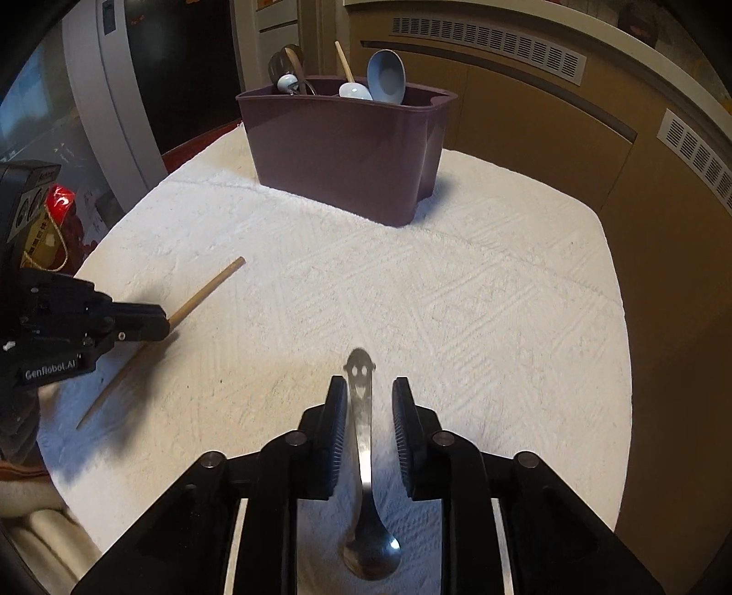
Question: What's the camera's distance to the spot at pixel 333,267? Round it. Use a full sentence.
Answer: Relative to the camera, the spot at pixel 333,267 sits at a depth of 20 centimetres.

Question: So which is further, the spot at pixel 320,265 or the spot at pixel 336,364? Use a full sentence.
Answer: Looking at the spot at pixel 320,265 and the spot at pixel 336,364, the one further back is the spot at pixel 320,265.

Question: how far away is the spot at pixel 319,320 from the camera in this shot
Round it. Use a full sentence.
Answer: From where the picture was taken, the spot at pixel 319,320 is about 18 centimetres away.

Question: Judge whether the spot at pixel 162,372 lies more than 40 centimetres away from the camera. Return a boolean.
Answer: False

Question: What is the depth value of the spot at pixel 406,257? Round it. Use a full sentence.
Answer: The spot at pixel 406,257 has a depth from the camera of 21 centimetres.

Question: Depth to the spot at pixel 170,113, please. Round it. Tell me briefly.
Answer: The depth of the spot at pixel 170,113 is 136 centimetres.

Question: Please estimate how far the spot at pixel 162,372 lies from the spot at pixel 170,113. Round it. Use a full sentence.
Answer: The segment joining the spot at pixel 162,372 and the spot at pixel 170,113 has a length of 239 centimetres.

